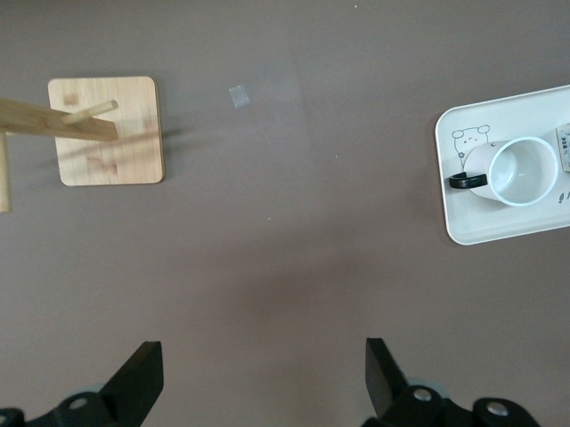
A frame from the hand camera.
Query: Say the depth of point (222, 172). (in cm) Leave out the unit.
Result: 54.3
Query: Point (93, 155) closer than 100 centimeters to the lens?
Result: Yes
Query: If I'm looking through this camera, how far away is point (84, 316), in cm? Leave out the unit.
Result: 57.9
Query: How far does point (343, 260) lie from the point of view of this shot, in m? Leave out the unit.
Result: 0.567
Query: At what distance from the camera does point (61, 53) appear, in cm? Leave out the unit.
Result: 51.4
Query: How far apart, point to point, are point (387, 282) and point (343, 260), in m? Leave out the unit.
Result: 0.085
